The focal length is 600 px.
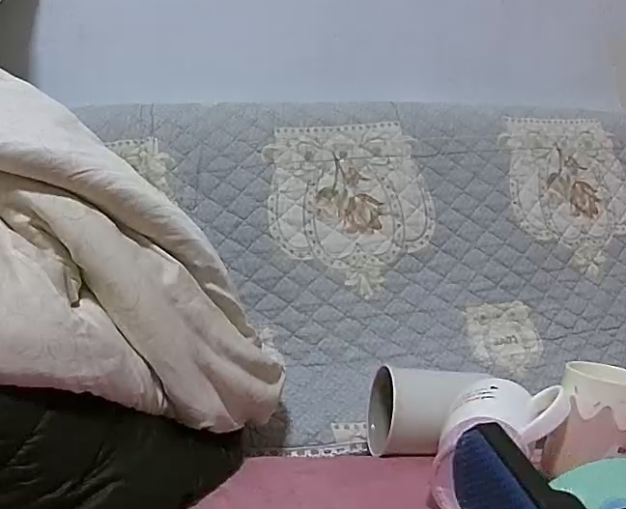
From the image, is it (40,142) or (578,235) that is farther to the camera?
(578,235)

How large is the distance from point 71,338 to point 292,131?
0.427 metres

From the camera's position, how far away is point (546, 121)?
71.4 centimetres

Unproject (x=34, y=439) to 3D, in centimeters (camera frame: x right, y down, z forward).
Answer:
(-15.3, 10.6, 29.6)

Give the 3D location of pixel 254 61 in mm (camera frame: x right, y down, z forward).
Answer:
(-71, -253, 748)

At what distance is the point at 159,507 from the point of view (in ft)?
1.116

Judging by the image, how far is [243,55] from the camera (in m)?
0.746

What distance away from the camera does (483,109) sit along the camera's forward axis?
28.07 inches

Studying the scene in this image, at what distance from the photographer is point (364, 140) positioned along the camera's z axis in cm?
68.6

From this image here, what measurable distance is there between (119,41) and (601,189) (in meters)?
0.662

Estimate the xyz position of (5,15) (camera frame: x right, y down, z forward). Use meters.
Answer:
(-0.420, -0.342, 0.705)

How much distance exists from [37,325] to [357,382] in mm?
371

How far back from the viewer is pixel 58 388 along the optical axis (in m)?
0.313

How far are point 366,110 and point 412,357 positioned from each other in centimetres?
29.2

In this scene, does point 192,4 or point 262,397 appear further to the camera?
point 192,4

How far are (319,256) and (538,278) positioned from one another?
0.264 meters

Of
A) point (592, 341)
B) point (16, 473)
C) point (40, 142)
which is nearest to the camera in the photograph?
point (16, 473)

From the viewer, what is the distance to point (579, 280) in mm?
674

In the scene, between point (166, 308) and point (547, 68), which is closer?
point (166, 308)

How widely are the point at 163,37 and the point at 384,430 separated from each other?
1.841 feet

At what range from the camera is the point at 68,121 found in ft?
1.431

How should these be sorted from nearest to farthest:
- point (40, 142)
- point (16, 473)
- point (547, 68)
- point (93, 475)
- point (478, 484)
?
point (478, 484)
point (16, 473)
point (93, 475)
point (40, 142)
point (547, 68)

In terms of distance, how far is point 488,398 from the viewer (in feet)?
1.371
